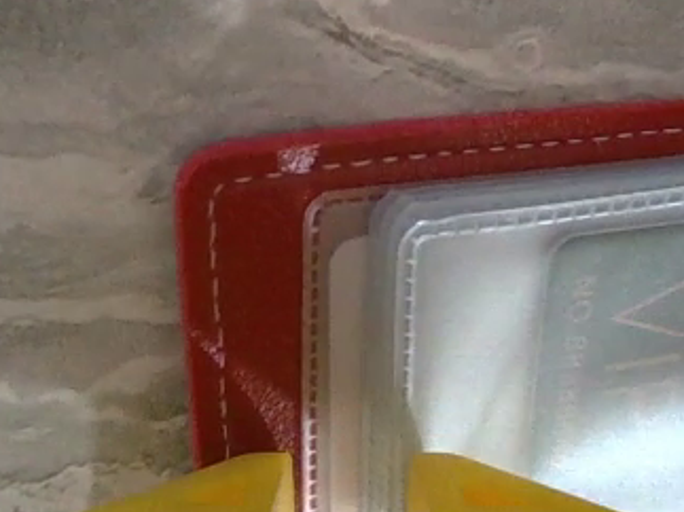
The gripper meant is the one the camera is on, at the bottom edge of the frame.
Input: Robot, how far are your fingertips from the open red card holder located at 246,314, in mm? Number only.
Output: 25
